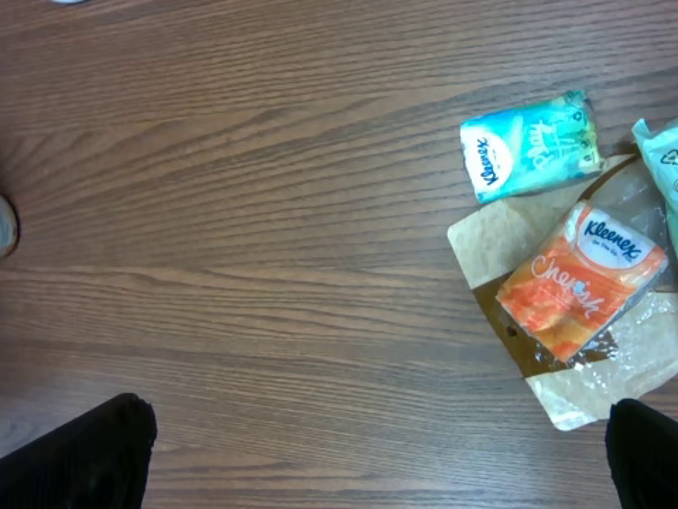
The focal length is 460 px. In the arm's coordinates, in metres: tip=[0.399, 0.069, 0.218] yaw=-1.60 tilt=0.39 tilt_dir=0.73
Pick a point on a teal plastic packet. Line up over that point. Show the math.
Teal plastic packet: at (528, 146)
Going straight down, the gripper lands at: (479, 260)
Error right in the picture: about 0.027 m
Error up in the picture: about 0.070 m
Picture right, in the arm's axes = (cos(yaw), sin(yaw)) = (cos(-1.60), sin(-1.60)) = (-0.029, -1.000)
Picture up, in the arm's axes = (-sin(yaw), cos(yaw)) = (1.000, -0.029)
Move = error right * picture right + error up * picture up = 0.027 * (-0.029, -1.000) + 0.070 * (1.000, -0.029) = (0.069, -0.029) m
Target = tip + move = (0.399, 0.069) + (0.069, -0.029) = (0.468, 0.040) m
Distance to move = sqrt(0.069^2 + (-0.029)^2) = 0.075 m
Lined up already (within 0.02 m)? 0.075 >= 0.02, so no
